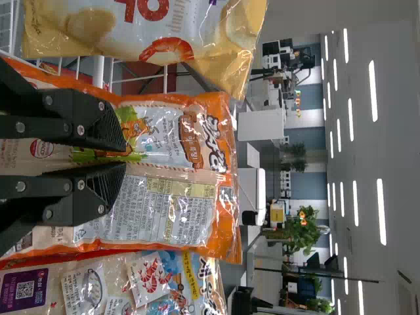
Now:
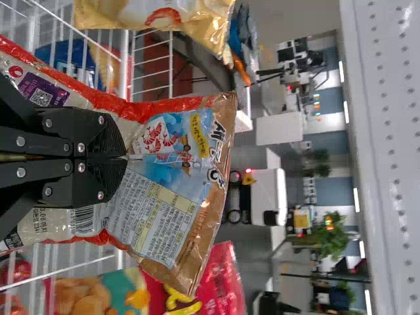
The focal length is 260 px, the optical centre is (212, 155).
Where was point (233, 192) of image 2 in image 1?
hidden
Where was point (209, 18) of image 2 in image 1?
[231, 53]
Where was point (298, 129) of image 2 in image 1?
[280, 127]
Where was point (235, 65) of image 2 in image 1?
hidden
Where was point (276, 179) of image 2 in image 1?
[257, 180]
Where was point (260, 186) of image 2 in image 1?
[241, 185]
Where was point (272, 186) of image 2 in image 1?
[252, 185]
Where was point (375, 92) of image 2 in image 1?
out of view
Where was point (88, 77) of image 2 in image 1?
hidden
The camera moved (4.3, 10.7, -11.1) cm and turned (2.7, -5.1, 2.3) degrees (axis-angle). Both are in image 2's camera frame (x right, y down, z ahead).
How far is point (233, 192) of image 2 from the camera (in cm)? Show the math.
Same point in image 1: hidden, so can't triangulate
Estimated depth: about 341.4 cm
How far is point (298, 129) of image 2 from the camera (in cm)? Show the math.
Same point in image 1: (280, 127)
Lens distortion: small
Without the rotation = (280, 127) rotated by (-2.7, 5.1, -2.3) degrees = (304, 136)
Disparity in y = 136 - 129 = 7 px, too small to triangulate
Estimated depth: about 461.6 cm
